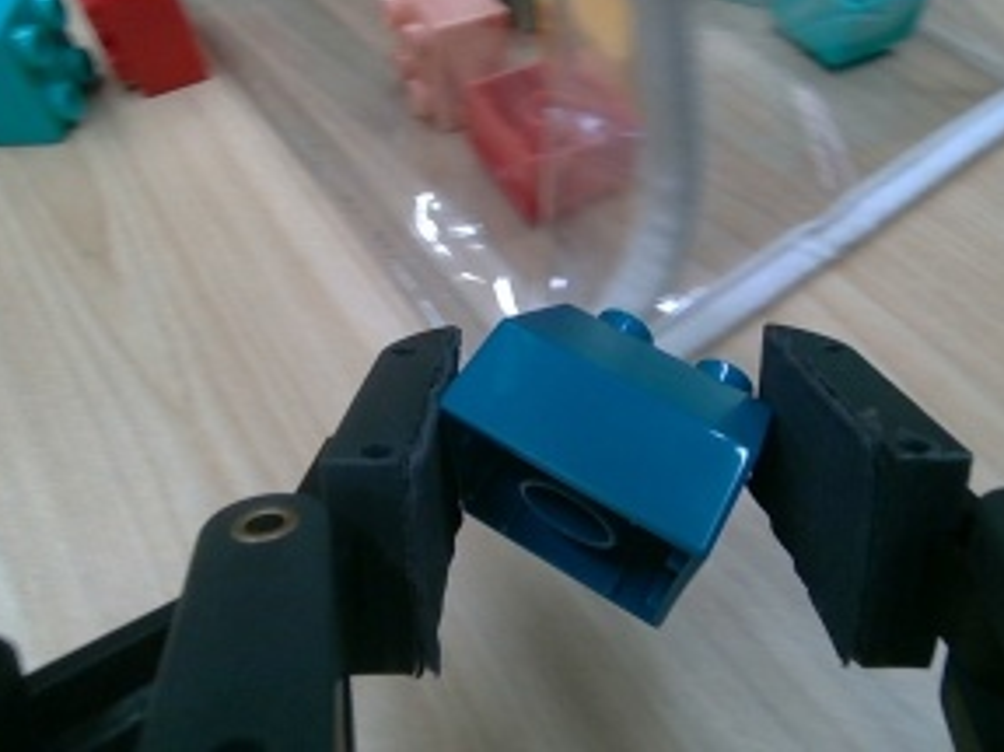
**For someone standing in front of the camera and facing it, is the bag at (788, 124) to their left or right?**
left

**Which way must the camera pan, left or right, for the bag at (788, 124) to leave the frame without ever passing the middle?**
left

